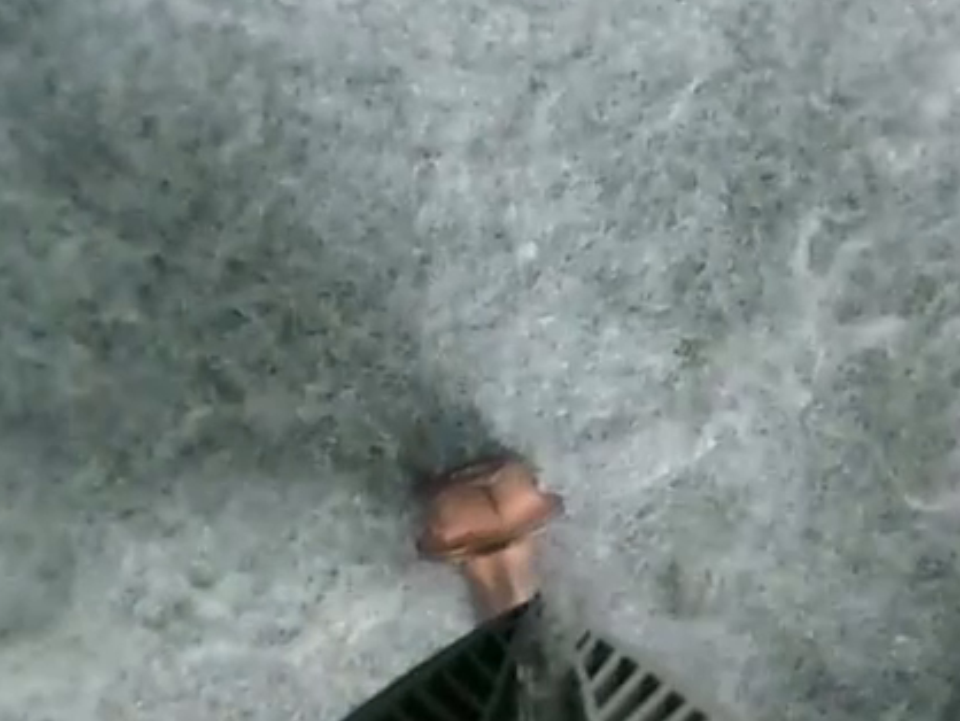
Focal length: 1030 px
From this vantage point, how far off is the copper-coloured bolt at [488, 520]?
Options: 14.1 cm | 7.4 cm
14.1 cm
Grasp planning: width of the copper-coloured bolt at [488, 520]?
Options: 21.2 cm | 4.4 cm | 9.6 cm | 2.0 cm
2.0 cm
